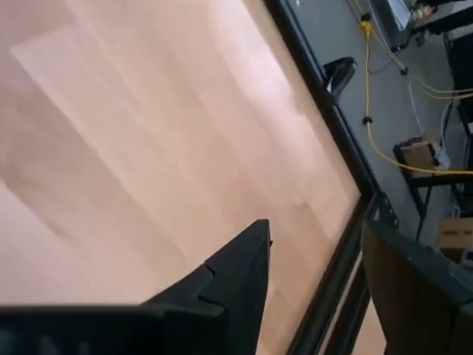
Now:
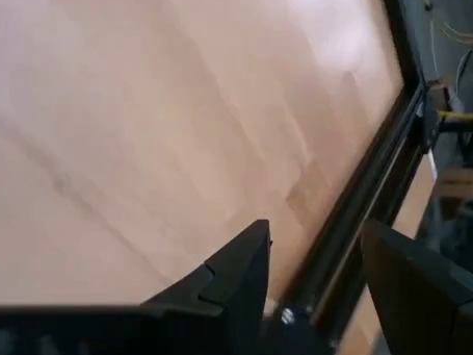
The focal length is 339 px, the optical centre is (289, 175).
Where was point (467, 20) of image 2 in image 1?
[443, 78]
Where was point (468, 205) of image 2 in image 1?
[470, 255]
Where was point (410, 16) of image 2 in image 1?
[357, 139]
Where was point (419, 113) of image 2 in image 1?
[376, 218]
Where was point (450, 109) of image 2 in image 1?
[438, 163]
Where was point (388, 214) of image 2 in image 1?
[352, 319]
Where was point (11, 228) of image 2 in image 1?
out of view
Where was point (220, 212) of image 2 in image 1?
out of view
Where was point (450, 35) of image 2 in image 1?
[429, 94]
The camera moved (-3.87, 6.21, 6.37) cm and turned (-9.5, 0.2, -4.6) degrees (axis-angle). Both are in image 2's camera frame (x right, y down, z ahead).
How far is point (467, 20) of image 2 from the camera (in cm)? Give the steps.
Match in image 1: (443, 78)
Lens distortion: small
Corrected for the turn = (443, 78) rotated by (9.5, -0.2, 4.6) degrees = (461, 28)
Shift in y = 28 − 20 = 8 px, too small to triangulate
Depth ≈ 354.1 cm
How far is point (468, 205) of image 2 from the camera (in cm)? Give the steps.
Match in image 1: (470, 255)
Lens distortion: small
Corrected for the turn = (470, 255) rotated by (9.5, -0.2, 4.6) degrees = (459, 211)
Shift in x = 459 − 468 = -9 px, too small to triangulate
Depth ≈ 260.5 cm
